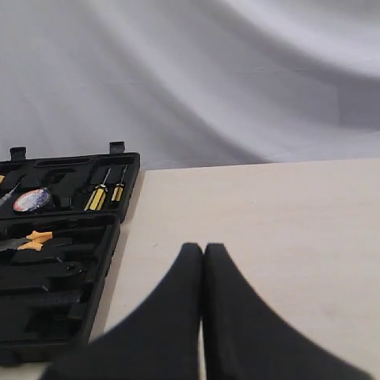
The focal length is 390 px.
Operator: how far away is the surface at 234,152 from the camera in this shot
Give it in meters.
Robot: 0.844
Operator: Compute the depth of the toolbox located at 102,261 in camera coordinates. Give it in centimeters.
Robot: 44.9
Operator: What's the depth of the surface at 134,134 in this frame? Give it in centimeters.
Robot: 86.1
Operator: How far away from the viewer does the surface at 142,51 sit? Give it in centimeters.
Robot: 76.6
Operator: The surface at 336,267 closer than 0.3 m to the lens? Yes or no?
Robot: No.
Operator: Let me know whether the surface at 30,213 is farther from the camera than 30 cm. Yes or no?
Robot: Yes.
